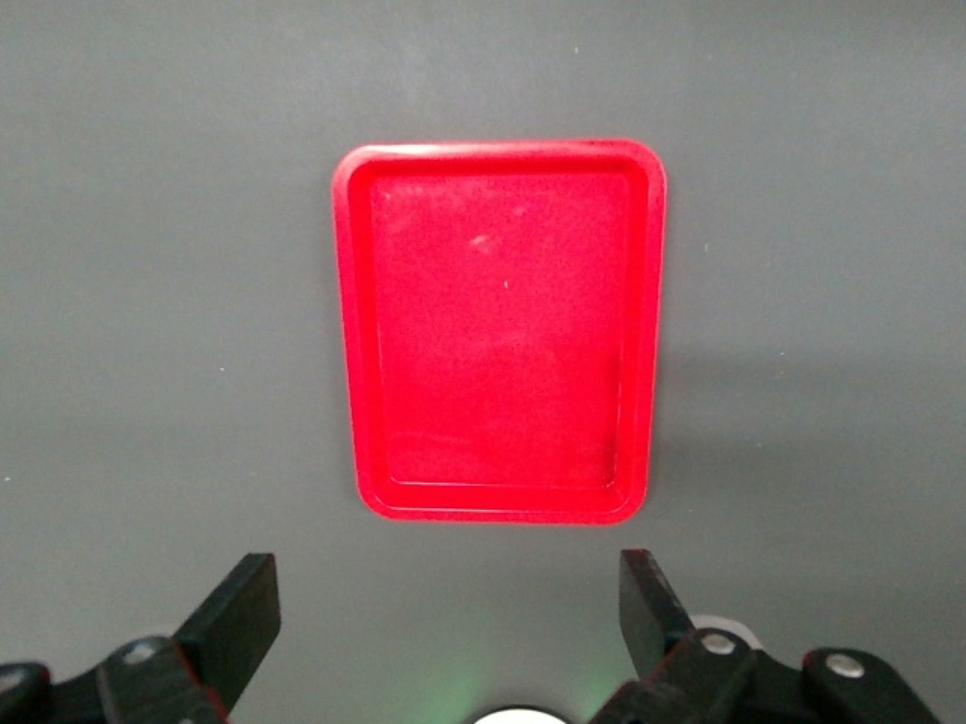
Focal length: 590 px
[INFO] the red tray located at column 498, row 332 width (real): 0.271 m
